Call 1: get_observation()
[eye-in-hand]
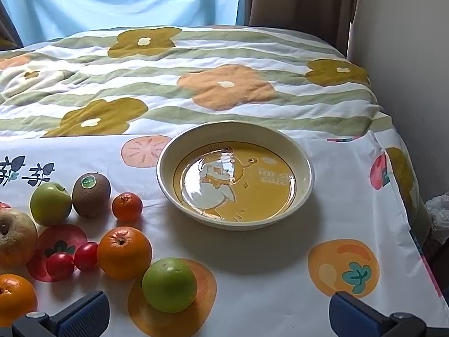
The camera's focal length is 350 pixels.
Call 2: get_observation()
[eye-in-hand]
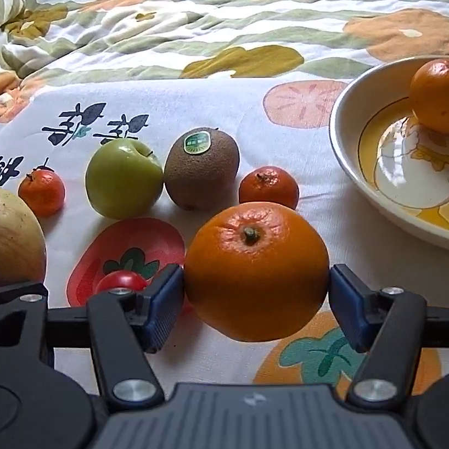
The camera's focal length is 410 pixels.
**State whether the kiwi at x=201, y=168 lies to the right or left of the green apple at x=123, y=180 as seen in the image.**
right

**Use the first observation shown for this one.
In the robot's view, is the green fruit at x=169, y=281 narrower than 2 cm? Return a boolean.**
false

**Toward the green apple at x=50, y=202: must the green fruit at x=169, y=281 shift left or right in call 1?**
left

